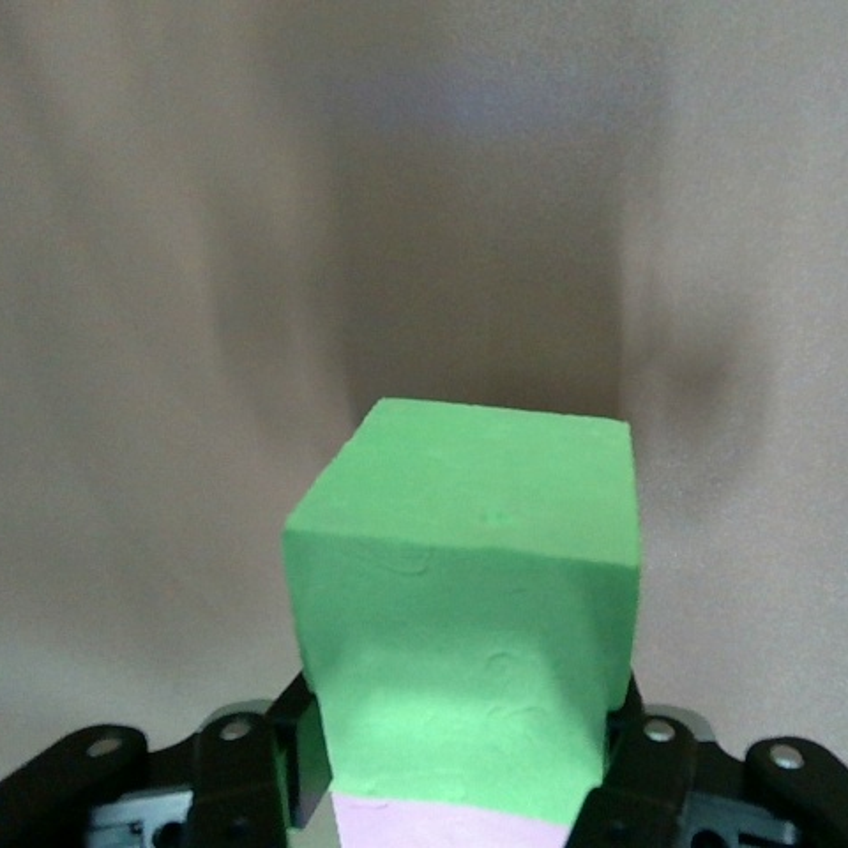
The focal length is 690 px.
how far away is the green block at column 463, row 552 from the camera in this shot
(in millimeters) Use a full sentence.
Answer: The green block at column 463, row 552 sits 113 millimeters from the camera.
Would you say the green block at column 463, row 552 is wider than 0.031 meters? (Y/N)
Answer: Y
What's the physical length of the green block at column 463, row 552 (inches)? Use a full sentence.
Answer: The real-world length of the green block at column 463, row 552 comes to approximately 3.3 inches.
